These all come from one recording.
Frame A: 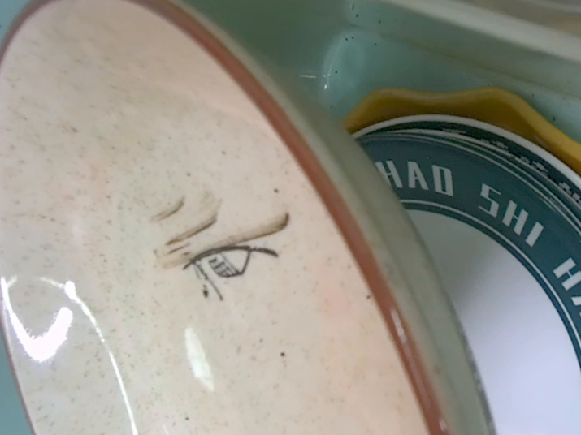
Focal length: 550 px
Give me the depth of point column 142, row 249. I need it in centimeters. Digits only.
17.5

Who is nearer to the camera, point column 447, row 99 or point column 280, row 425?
point column 280, row 425

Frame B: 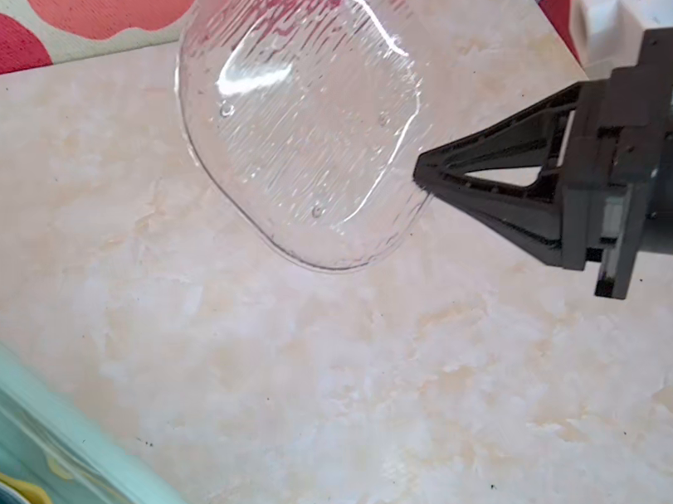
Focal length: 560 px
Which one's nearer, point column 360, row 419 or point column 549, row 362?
point column 360, row 419

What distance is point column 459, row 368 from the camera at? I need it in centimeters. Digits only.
50.4

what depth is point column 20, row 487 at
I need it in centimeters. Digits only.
32.3

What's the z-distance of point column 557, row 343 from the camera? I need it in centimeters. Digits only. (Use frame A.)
16.4

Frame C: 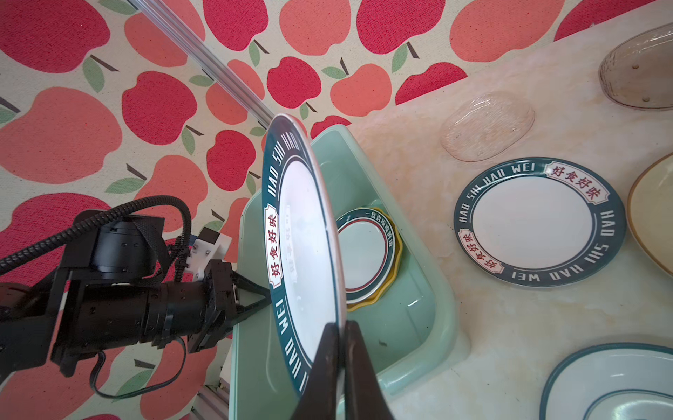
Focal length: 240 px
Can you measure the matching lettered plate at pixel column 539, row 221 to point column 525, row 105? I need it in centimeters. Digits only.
22.0

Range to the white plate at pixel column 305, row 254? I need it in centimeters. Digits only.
15.9

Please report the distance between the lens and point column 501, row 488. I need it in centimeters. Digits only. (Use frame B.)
46.4

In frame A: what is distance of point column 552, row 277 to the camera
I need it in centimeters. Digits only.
16.0

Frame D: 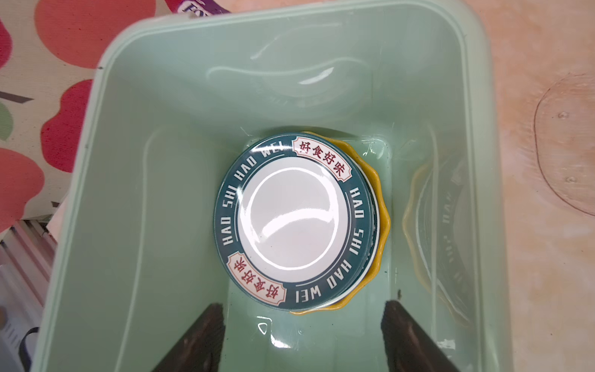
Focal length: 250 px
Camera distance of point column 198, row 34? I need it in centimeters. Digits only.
17.1

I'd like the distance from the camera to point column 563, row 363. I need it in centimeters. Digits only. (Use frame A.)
16.4

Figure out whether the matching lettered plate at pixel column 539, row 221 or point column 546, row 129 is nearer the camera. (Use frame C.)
matching lettered plate at pixel column 539, row 221

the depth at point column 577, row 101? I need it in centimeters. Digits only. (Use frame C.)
37.2

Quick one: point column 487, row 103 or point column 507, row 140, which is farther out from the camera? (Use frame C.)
point column 487, row 103

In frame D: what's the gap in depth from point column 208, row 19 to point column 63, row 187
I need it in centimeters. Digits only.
32.0

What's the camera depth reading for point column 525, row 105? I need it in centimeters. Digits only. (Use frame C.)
42.1

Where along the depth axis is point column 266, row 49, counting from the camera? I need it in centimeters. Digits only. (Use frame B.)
27.9

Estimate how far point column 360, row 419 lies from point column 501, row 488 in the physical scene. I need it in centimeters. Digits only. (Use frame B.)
12.3

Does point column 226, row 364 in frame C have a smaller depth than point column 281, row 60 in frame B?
no

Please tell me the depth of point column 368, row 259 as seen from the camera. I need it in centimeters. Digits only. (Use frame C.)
41.2

